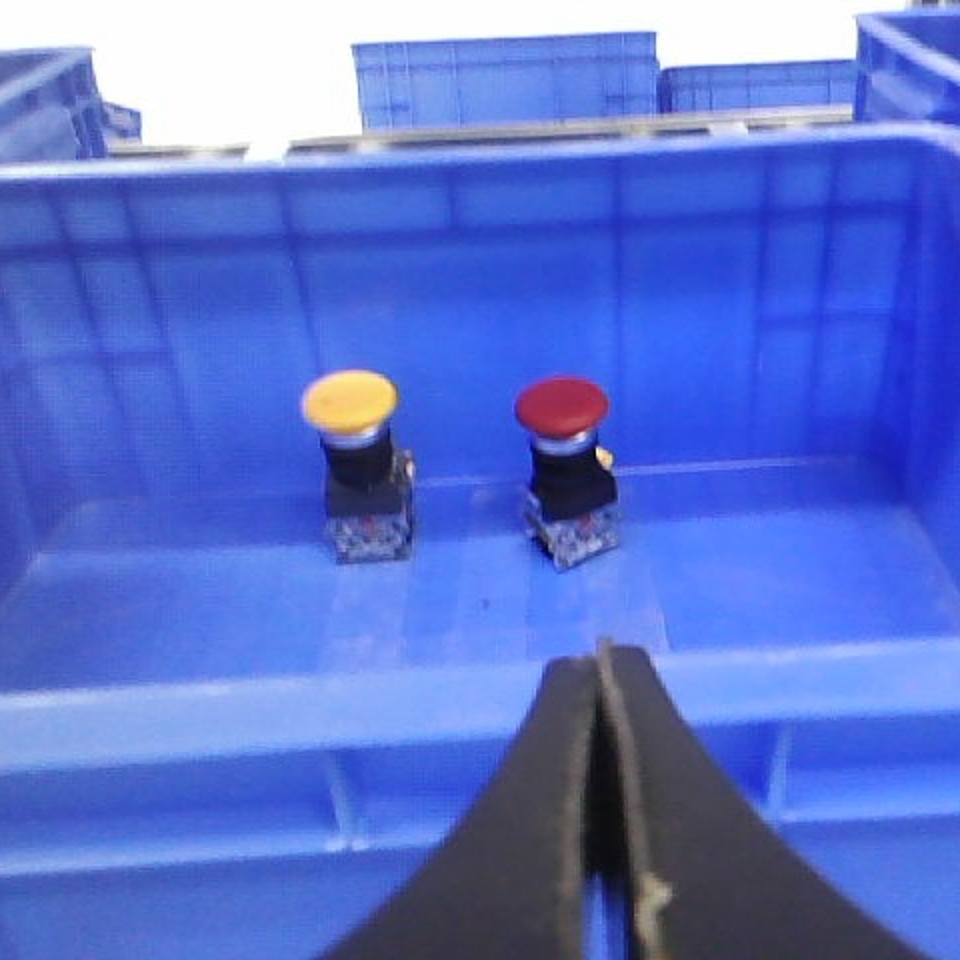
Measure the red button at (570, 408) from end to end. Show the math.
Real size ≈ 3.6 cm
Opposite edges: (517, 408), (607, 408)
Size in pixels = 607 - 517 = 90 px
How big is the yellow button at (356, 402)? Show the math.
Real size ≈ 3.7 cm
Opposite edges: (303, 402), (397, 402)
Size in pixels = 397 - 303 = 94 px
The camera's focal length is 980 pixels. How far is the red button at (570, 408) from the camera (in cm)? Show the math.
Depth = focal length * real size / size in pixels = 980 * 3.6 / 90 = 39.2 cm
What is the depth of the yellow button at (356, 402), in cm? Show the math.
Depth = focal length * real size / size in pixels = 980 * 3.7 / 94 = 38.6 cm
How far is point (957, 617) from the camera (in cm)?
37.6
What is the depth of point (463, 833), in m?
0.078
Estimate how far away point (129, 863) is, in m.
0.161
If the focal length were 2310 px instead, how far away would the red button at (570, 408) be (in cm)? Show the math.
Depth = focal length * real size / size in pixels = 2310 * 3.6 / 90 = 92.4 cm
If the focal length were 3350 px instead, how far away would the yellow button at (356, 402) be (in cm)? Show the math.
Depth = focal length * real size / size in pixels = 3350 * 3.7 / 94 = 131.9 cm
